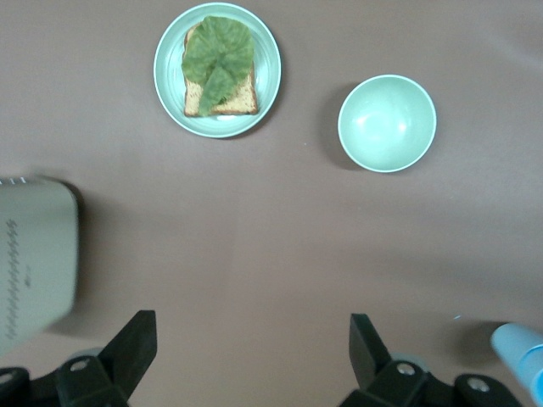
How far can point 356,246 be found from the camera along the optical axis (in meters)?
0.542

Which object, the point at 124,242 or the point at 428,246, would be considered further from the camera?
the point at 124,242

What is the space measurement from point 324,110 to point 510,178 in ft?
1.009

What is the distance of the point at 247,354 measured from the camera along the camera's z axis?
585 mm

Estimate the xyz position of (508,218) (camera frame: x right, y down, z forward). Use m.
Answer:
(0.370, 0.018, 0.515)

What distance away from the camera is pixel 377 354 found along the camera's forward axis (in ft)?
0.380

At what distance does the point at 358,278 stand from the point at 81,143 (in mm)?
523

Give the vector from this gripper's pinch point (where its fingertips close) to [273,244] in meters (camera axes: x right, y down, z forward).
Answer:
(0.009, 0.001, 0.389)

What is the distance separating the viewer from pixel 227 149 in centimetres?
53.9

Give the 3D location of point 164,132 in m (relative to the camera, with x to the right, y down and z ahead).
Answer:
(-0.182, -0.124, 0.544)

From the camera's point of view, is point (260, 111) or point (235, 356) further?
point (235, 356)

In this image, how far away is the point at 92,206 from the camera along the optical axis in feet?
1.878

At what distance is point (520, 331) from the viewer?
50.6cm

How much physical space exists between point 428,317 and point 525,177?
0.268 metres

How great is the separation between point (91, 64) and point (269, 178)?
35.1 cm

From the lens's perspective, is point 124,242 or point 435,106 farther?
point 124,242

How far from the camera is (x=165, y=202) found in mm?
560

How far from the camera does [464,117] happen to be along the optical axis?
50.1 cm

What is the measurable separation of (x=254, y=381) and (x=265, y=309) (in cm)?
13.9

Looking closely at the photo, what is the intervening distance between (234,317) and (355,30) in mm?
509

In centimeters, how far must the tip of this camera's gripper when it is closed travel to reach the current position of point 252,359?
47.2

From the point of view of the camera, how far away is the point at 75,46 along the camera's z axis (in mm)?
537

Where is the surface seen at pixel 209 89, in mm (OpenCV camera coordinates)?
(-97, -176, 489)

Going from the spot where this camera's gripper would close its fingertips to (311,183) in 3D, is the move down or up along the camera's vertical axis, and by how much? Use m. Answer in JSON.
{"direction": "up", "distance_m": 0.101}

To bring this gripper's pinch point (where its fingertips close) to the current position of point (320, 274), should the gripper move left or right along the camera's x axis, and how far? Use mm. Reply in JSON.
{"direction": "right", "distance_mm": 88}
